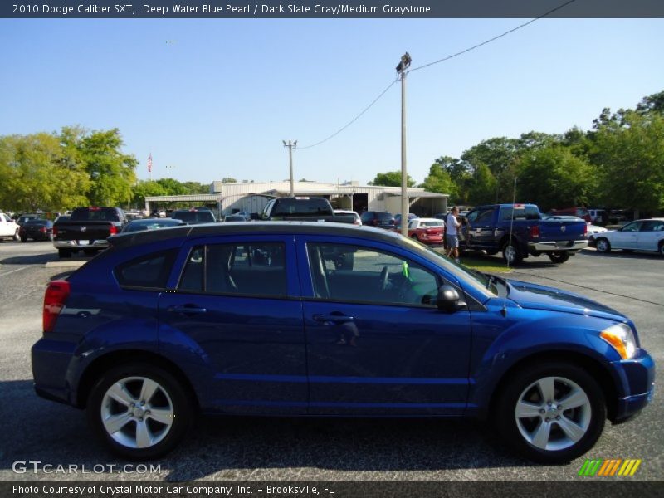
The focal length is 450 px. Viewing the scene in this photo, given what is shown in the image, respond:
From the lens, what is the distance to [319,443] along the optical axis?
3.43 metres

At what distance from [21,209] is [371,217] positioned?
36.2 m

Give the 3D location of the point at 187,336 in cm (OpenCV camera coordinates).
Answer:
(-102, 61, 313)

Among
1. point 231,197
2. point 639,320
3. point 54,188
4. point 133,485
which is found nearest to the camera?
point 133,485

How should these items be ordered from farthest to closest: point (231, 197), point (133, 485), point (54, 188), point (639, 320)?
1. point (231, 197)
2. point (54, 188)
3. point (639, 320)
4. point (133, 485)

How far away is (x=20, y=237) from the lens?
2936 centimetres

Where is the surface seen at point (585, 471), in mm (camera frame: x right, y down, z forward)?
(1735, 1525, 3055)

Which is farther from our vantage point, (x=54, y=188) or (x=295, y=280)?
(x=54, y=188)

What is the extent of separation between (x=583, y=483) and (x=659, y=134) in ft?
126

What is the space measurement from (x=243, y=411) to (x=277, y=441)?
466 mm

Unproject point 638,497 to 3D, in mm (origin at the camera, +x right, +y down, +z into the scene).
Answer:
(1896, 1537, 2760)

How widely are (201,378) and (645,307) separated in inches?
325

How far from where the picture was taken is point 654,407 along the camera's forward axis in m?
3.99

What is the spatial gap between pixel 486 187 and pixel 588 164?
18718 millimetres

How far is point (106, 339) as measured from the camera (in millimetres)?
3125

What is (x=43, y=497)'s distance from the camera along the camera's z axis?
2.80 metres

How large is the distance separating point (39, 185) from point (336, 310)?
46759 millimetres

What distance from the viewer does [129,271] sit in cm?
333

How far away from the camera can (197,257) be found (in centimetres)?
332

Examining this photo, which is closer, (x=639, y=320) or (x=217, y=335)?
(x=217, y=335)

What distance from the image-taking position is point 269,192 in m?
53.2

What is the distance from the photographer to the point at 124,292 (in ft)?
10.6

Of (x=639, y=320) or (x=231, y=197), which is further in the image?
(x=231, y=197)
